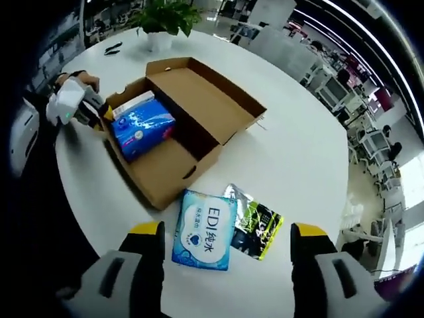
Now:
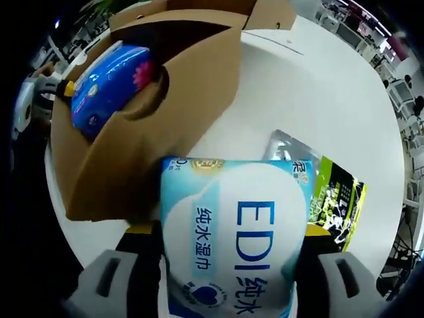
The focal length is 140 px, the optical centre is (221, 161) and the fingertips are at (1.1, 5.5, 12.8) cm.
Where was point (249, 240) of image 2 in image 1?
[211, 219]
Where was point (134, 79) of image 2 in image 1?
[163, 135]
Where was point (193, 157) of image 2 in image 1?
[194, 190]
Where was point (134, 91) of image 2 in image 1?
[160, 141]
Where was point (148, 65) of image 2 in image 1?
[171, 128]
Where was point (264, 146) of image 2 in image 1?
[223, 190]
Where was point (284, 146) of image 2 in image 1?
[233, 191]
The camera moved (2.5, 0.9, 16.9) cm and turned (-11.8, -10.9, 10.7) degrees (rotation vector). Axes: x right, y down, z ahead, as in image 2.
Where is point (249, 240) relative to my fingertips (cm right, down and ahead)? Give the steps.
In image 1: (211, 219)
Lens distortion: too large to triangulate
Depth ~ 6.0 cm
Right of the camera ~ 1.4 cm
Down from the camera ~ 3.8 cm
From the fingertips = (right, down, depth) - fingertips = (1.4, 3.8, 6.0) - (1.1, 5.5, 12.8) = (0.3, -1.7, -6.8) cm
Would closing now pinch that exact spot? no
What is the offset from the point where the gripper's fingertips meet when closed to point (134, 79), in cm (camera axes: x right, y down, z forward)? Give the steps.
In image 1: (163, 135)
Lens distortion: too large to triangulate
Depth ~ 13.7 cm
Right of the camera ~ -11.8 cm
Down from the camera ~ -11.2 cm
From the fingertips = (right, down, depth) - fingertips = (-11.8, -11.2, 13.7) - (1.1, 5.5, 12.8) = (-12.9, -16.7, 0.9) cm
Would closing now pinch that exact spot? no
